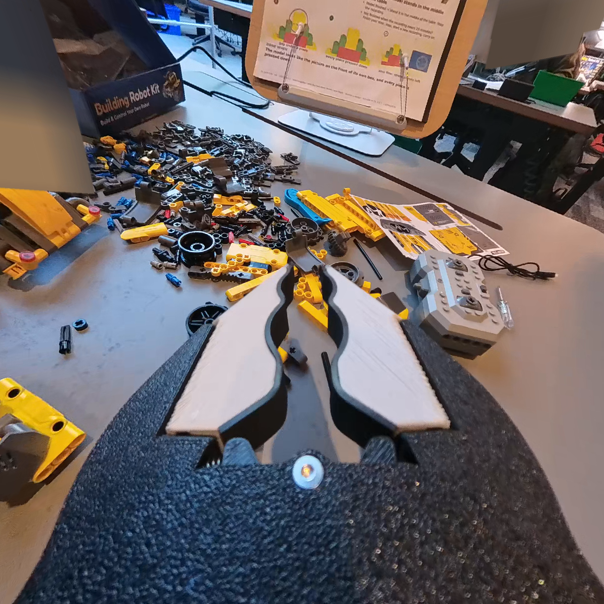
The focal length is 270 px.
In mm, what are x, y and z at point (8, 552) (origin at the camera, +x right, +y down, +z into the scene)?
(-124, 106, 124)

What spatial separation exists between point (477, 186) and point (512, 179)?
4.685 ft

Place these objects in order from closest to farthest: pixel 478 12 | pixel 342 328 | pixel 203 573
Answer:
pixel 203 573 < pixel 342 328 < pixel 478 12

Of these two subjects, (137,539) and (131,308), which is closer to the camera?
(137,539)

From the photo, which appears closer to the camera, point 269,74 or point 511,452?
point 511,452

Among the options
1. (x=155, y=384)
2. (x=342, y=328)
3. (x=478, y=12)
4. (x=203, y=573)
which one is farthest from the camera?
(x=478, y=12)

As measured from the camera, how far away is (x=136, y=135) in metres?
0.389

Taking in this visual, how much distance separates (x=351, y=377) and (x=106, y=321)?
0.198 meters

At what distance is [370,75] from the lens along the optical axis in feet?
1.397

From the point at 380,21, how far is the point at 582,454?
0.581 m

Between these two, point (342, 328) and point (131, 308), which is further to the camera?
point (131, 308)

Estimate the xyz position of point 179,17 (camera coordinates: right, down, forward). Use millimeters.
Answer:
(-1499, -3507, 3363)

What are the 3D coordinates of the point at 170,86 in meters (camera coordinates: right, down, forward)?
(-0.222, -0.367, 0.469)

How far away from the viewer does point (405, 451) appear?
0.202ft

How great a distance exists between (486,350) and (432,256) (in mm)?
96

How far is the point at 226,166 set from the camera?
34.2cm

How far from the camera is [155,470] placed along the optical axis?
5.7 centimetres

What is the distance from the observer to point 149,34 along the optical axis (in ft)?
1.328

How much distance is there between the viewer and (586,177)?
1.364 metres

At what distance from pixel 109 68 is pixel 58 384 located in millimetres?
440

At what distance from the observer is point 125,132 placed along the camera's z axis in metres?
0.392

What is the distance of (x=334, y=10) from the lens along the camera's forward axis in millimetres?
406

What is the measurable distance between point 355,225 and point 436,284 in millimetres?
117
